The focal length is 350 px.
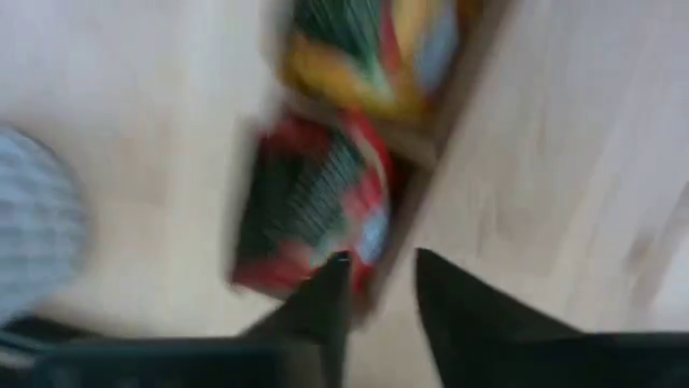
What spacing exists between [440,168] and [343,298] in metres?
0.137

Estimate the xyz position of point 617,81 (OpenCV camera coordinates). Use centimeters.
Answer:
(13.7, -5.9, 17.5)

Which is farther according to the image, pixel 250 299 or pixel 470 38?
pixel 250 299

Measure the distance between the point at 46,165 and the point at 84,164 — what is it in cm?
1.9

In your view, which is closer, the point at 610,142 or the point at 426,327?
the point at 426,327

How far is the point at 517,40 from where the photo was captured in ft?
0.578

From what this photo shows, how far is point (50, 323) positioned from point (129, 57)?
0.206 m

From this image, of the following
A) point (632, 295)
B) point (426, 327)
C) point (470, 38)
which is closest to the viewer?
point (426, 327)

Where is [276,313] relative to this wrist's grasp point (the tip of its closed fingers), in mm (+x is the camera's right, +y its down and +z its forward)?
(-24, 3, -43)

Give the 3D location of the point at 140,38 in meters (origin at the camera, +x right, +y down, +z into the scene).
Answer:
(-0.120, -0.092, 0.200)

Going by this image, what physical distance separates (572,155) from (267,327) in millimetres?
191

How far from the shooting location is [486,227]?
0.203 metres

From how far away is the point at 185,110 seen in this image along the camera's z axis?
0.207 m

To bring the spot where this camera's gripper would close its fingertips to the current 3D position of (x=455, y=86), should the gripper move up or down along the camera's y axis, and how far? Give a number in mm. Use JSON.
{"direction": "up", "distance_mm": 78}

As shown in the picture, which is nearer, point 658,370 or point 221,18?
point 658,370

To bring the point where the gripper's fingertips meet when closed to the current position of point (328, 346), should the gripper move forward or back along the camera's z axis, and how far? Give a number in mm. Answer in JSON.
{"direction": "back", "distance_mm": 47}

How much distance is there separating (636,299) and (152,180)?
303 mm

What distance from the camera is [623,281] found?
0.659ft

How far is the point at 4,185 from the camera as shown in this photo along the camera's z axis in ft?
0.600

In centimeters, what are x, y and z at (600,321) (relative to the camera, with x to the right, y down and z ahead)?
(15.3, 7.5, 20.9)

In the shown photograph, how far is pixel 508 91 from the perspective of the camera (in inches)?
7.20

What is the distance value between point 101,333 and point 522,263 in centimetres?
29.8

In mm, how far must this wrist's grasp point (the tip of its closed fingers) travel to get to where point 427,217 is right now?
104

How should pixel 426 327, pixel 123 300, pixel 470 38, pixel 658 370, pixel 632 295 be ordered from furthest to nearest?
pixel 123 300
pixel 632 295
pixel 470 38
pixel 426 327
pixel 658 370

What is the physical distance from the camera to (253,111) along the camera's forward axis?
202 millimetres

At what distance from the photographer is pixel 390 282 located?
8.63 inches

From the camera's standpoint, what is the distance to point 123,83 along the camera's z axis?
208 millimetres
